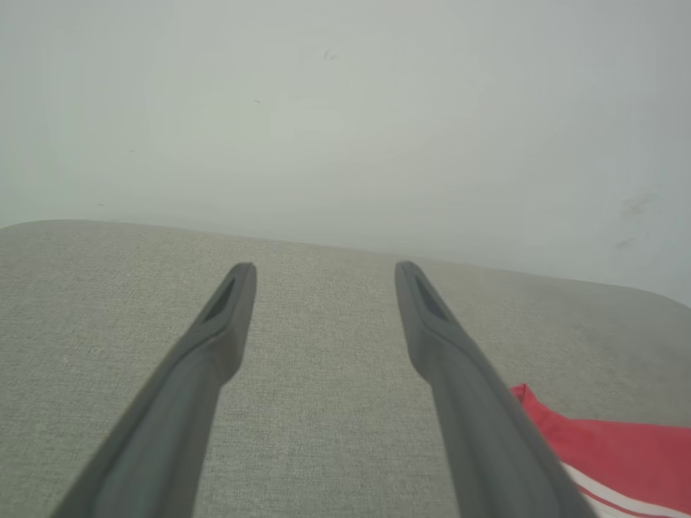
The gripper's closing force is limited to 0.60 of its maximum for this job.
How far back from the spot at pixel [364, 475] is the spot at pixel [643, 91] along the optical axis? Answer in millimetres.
426 mm.
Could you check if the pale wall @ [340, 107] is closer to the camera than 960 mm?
Yes.
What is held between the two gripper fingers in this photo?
Nothing
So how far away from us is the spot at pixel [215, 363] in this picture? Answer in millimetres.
75 mm.
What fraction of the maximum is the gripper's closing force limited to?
The closing force is limited to 0.60 of its maximum.
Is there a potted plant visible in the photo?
No
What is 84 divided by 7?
84 divided by 7 is 12.
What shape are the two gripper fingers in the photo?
They are long and narrow, with rounded tips.
